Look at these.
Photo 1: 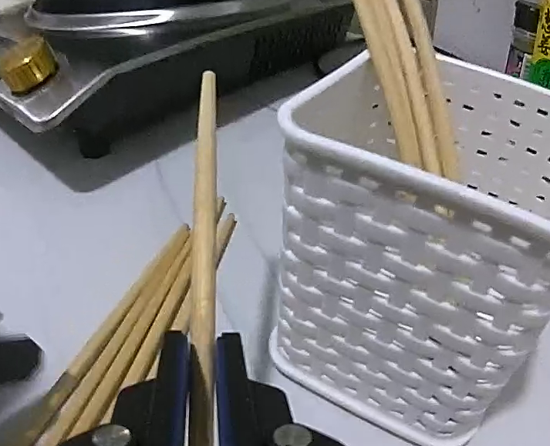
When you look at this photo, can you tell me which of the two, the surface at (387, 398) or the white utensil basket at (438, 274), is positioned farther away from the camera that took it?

The surface at (387, 398).

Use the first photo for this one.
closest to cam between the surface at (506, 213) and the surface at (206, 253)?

The surface at (506, 213).

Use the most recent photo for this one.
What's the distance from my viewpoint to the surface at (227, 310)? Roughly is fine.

Approx. 23 cm.

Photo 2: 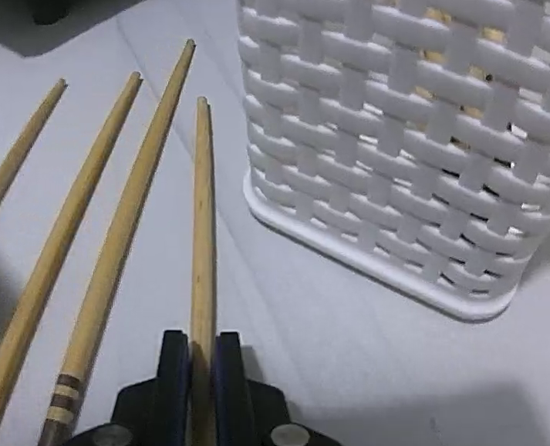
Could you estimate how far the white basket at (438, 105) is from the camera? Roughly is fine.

Approx. 9 cm.

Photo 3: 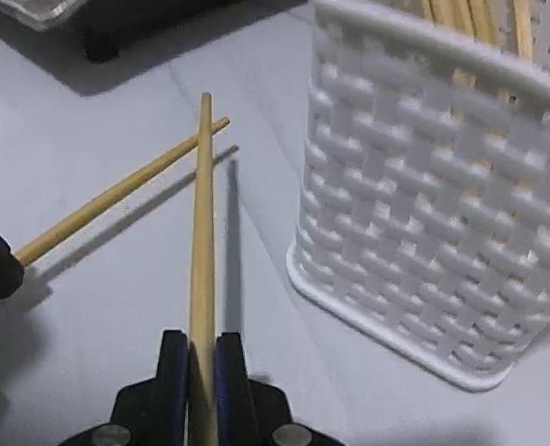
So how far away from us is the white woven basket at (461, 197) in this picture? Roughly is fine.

Approx. 12 cm.

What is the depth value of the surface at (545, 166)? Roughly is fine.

Approx. 10 cm.

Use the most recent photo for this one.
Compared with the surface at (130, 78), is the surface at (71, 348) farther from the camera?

No.

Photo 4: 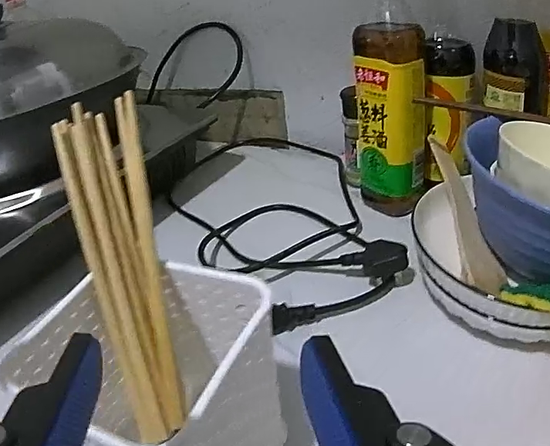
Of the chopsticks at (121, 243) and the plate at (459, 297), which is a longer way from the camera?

The plate.

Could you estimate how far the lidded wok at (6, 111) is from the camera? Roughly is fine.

Approx. 36 cm.

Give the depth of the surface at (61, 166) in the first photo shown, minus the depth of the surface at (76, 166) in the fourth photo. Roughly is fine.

9 cm.

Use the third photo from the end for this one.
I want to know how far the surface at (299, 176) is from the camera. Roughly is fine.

Approx. 13 cm.

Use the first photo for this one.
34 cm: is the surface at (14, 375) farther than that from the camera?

No.

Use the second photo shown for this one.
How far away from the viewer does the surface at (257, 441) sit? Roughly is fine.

Approx. 8 cm.

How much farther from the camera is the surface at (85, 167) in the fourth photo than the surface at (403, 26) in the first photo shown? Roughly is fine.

5 cm.

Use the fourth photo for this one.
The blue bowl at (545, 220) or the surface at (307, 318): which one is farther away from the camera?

The surface at (307, 318).

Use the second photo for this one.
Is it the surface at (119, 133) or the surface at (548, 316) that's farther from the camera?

The surface at (119, 133).

